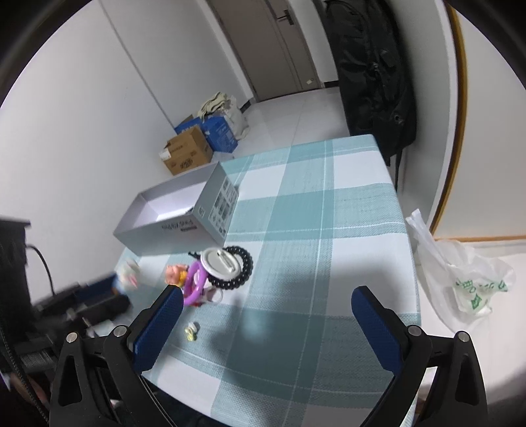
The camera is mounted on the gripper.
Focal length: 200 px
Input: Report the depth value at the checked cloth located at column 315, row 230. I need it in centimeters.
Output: 20 centimeters or so.
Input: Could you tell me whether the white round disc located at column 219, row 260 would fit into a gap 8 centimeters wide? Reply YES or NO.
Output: YES
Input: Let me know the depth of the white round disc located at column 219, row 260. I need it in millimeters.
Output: Somewhere near 193 millimeters.
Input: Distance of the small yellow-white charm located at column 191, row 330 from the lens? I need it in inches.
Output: It's 7 inches away.
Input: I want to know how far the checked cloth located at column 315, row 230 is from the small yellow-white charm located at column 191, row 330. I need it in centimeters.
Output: I get 16 centimeters.
